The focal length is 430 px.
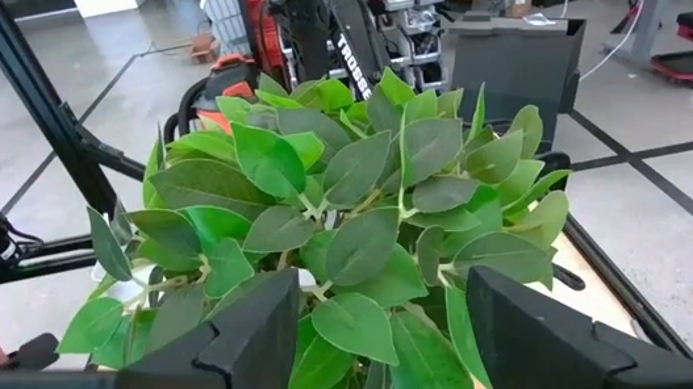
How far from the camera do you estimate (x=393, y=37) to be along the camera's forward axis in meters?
2.308

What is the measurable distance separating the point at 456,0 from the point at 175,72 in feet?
9.322

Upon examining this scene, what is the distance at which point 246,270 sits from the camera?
12.8 centimetres

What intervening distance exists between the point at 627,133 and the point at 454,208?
2668 mm

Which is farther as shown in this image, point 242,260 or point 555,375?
point 242,260

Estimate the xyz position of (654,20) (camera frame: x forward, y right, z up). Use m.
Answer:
(2.839, 2.018, 1.141)

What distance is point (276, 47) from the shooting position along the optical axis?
2347 mm

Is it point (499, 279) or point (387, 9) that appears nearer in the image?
point (499, 279)

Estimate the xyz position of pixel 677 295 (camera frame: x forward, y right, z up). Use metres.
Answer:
(1.499, 1.177, -0.359)

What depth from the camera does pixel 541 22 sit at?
199.1 cm

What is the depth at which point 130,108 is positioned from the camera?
139.38 inches

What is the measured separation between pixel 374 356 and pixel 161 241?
0.091 m

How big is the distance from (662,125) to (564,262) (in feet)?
7.543

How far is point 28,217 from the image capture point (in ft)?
8.164

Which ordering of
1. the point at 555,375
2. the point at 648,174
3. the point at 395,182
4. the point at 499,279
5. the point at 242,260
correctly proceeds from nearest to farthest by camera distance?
the point at 555,375 < the point at 499,279 < the point at 242,260 < the point at 395,182 < the point at 648,174

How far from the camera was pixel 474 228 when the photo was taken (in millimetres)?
167

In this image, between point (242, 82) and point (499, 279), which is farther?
point (242, 82)

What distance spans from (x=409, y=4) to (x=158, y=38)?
13.061ft

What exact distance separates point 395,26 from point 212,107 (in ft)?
3.483

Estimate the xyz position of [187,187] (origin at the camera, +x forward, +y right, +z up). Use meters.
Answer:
(0.159, -0.060, 0.003)

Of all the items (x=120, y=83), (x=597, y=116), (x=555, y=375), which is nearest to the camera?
(x=555, y=375)

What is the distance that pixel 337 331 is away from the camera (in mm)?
118

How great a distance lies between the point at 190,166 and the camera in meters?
0.158
